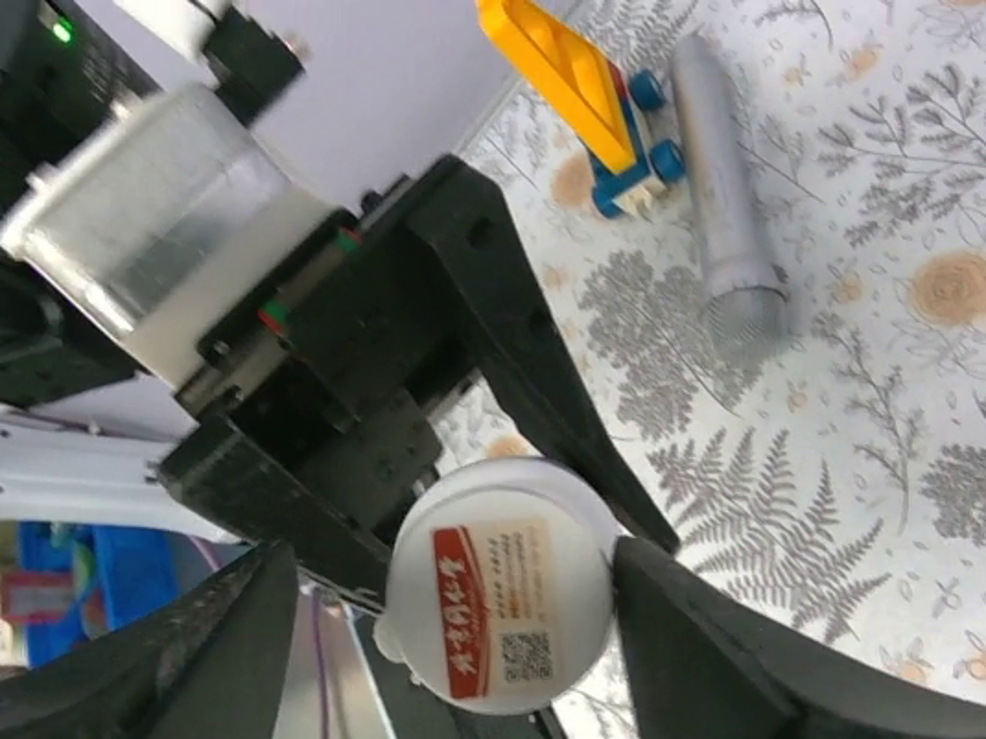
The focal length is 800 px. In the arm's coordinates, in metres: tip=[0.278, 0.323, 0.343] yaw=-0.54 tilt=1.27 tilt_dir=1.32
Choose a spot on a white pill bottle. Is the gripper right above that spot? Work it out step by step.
White pill bottle: at (496, 618)
Going straight down, the gripper lands at: (927, 631)
Offset right in the picture ≈ 0.005 m (as if seen from straight overhead; perspective puts the point's pixel left of the landing spot)
Offset up in the picture ≈ -0.012 m
Picture right, in the arm's axes = (cos(yaw), sin(yaw)) = (cos(-0.54), sin(-0.54)) = (0.858, -0.514)
Picture up, in the arm's axes = (-sin(yaw), cos(yaw)) = (0.514, 0.858)
Move = offset right · picture right + offset up · picture up = 0.005 · (0.858, -0.514) + (-0.012) · (0.514, 0.858) = (-0.002, -0.013) m
Goal = tip + move = (0.278, 0.323) + (-0.002, -0.013) = (0.276, 0.310) m
Length of the move = √((-0.002)² + (-0.013)²) = 0.013 m
Lined up (within 0.02 m)? 0.013 < 0.02, so yes
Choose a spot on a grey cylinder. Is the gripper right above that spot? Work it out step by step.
Grey cylinder: at (745, 308)
Going straight down, the gripper lands at: (927, 631)
Offset right in the picture ≈ -0.054 m
Offset up in the picture ≈ 0.175 m
Picture right, in the arm's axes = (cos(yaw), sin(yaw)) = (cos(-0.54), sin(-0.54)) = (0.858, -0.514)
Picture up, in the arm's axes = (-sin(yaw), cos(yaw)) = (0.514, 0.858)
Move = offset right · picture right + offset up · picture up = -0.054 · (0.858, -0.514) + 0.175 · (0.514, 0.858) = (0.044, 0.178) m
Goal = tip + move = (0.278, 0.323) + (0.044, 0.178) = (0.322, 0.501) m
Length of the move = √(0.044² + 0.178²) = 0.183 m
Lined up (within 0.02 m)? 0.183 ≥ 0.02, so no
